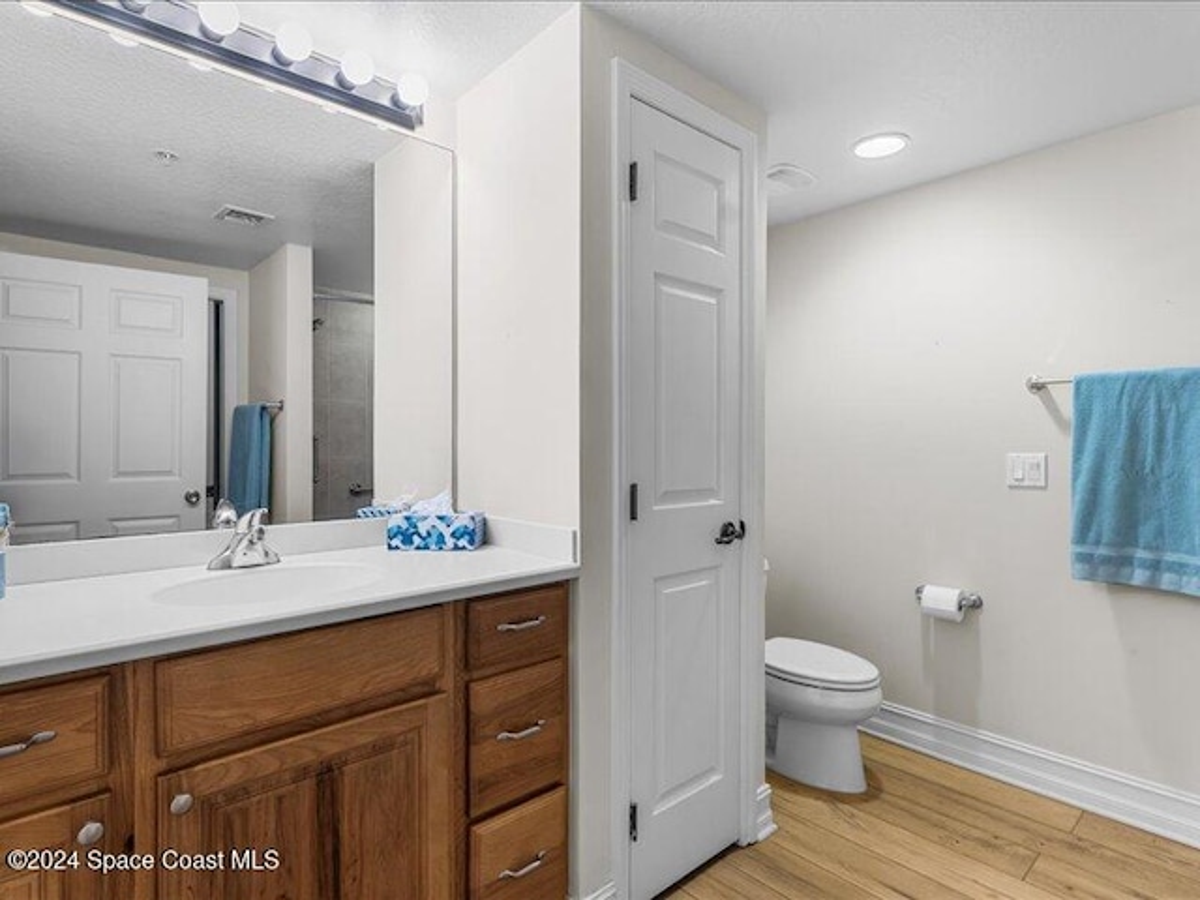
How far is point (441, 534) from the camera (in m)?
1.741
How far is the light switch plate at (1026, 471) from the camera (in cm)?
229.9
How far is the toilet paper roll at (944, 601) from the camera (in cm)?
241.0
